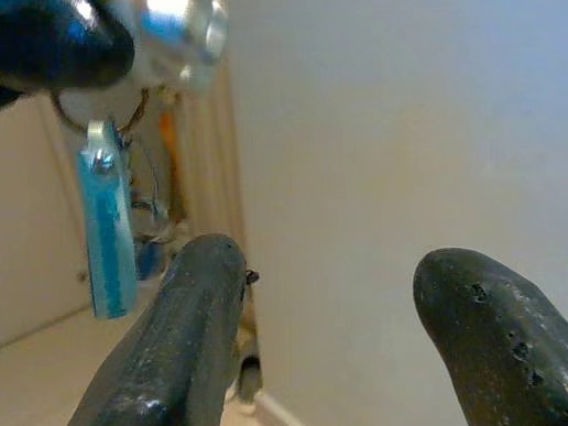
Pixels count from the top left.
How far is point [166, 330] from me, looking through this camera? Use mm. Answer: Roughly 64 millimetres from the viewpoint.
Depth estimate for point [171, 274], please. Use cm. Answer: About 8.0 centimetres from the camera.
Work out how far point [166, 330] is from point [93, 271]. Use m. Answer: I get 0.101 metres.
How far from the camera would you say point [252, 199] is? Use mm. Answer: The depth is 814 millimetres.
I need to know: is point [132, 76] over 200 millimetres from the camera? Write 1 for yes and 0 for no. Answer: 0
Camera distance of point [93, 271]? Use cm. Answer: Maybe 15.3 centimetres.
